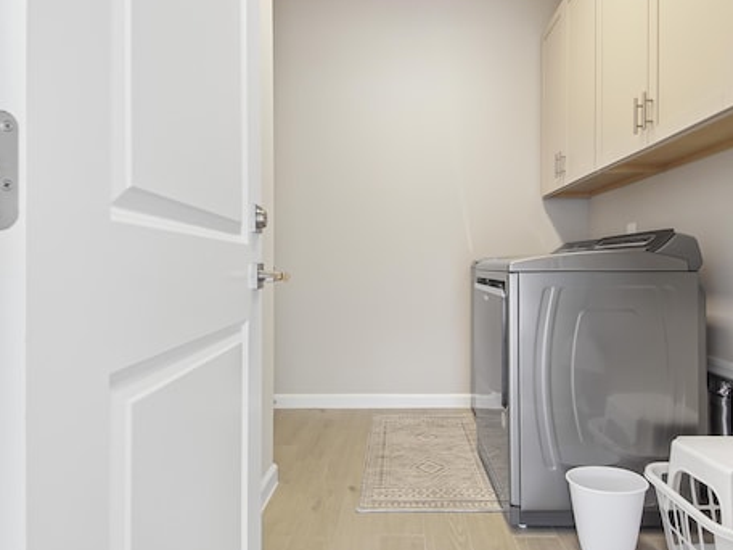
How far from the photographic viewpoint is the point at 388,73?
3101mm

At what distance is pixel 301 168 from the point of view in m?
3.15

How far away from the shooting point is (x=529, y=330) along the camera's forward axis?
1.67 metres

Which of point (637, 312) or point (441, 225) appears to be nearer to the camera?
point (637, 312)

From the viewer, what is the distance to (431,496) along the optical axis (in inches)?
75.7

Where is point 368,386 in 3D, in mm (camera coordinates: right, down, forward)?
(21, 684, 3146)

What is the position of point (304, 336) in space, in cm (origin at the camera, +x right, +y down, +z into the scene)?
(-37, 38, 317)

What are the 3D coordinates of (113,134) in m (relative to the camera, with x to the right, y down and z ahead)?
(-0.26, -0.15, 0.55)

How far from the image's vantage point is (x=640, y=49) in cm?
172

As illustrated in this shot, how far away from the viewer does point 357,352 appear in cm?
315

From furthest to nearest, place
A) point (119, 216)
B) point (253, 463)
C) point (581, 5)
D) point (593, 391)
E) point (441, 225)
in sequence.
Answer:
point (441, 225) > point (581, 5) > point (593, 391) > point (253, 463) > point (119, 216)

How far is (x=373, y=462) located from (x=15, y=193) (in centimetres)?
209

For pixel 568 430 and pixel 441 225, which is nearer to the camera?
pixel 568 430

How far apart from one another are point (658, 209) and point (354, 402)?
6.47ft

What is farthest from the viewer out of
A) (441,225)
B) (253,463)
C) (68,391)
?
(441,225)

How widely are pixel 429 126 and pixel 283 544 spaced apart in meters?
2.37

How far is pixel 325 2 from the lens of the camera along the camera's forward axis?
3.11 m

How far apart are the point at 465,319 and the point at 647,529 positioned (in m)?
1.60

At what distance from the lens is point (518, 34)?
3.03m

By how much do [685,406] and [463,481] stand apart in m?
0.88

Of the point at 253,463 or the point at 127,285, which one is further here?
the point at 253,463

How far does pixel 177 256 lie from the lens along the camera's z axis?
70 cm

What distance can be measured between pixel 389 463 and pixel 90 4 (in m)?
2.09
